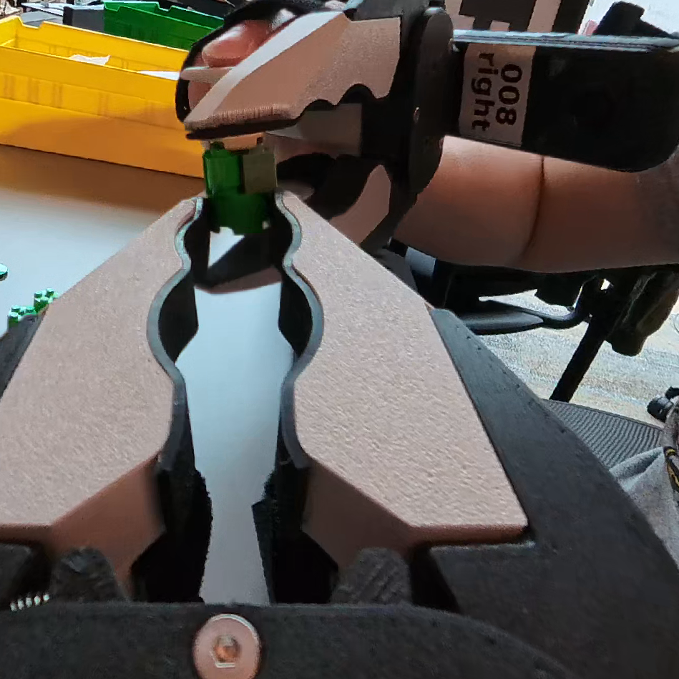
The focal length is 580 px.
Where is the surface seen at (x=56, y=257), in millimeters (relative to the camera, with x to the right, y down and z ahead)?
(-210, -62, 392)

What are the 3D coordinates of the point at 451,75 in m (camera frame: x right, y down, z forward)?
(0.045, -0.113, 0.238)

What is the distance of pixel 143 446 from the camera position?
0.073 meters

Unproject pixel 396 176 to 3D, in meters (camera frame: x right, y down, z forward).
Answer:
(0.020, -0.066, 0.224)

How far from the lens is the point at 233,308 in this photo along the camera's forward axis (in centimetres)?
40.8

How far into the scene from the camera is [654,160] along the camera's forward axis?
21.4 cm

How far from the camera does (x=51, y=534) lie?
63 mm

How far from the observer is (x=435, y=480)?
75 millimetres

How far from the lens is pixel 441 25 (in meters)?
0.211

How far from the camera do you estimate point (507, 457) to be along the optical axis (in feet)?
0.258

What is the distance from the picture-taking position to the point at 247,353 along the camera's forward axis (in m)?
0.371

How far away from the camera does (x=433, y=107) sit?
22.6 centimetres
